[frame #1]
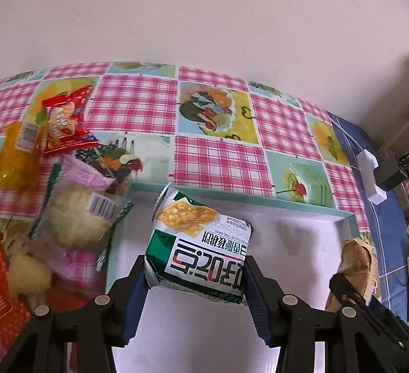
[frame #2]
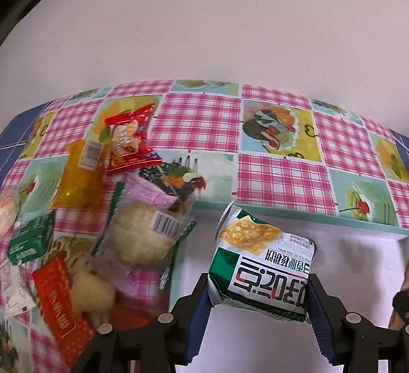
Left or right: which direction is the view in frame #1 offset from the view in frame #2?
right
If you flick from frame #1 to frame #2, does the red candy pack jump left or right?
right
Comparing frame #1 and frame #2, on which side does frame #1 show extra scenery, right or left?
right
